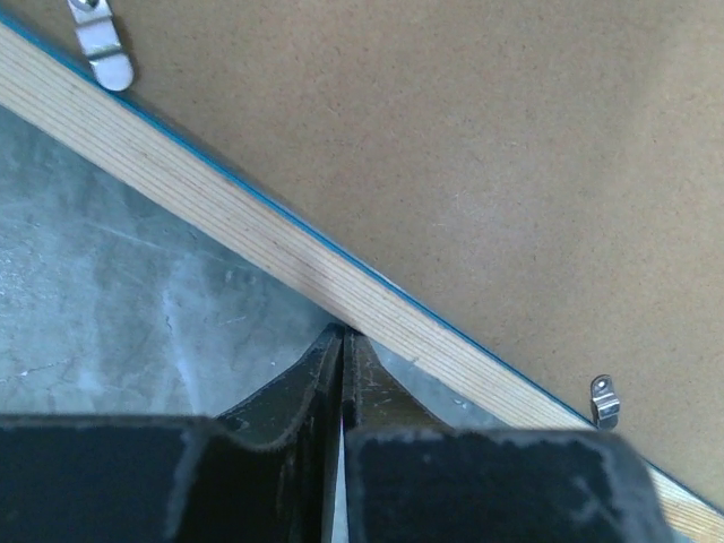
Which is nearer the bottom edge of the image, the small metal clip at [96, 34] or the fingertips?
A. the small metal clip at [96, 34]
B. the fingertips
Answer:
B. the fingertips
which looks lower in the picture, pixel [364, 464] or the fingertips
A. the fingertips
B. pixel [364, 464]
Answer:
B. pixel [364, 464]
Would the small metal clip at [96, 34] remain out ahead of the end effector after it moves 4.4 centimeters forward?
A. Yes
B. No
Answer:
B. No
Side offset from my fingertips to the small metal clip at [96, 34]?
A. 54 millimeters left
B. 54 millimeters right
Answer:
A. 54 millimeters left
